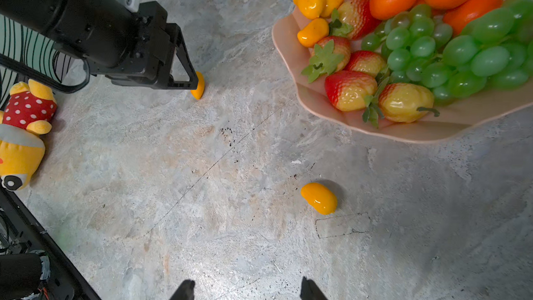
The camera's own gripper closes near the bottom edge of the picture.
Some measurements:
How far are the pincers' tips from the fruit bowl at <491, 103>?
23.7cm
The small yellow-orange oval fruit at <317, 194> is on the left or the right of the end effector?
right
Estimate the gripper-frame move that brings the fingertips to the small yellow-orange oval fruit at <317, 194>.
7.7cm to the right, 3.5cm down, 13.0cm forward
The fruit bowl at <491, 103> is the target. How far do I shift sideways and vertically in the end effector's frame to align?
19.9cm to the right, 5.5cm up
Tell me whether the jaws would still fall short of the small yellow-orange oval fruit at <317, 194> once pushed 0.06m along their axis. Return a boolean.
true
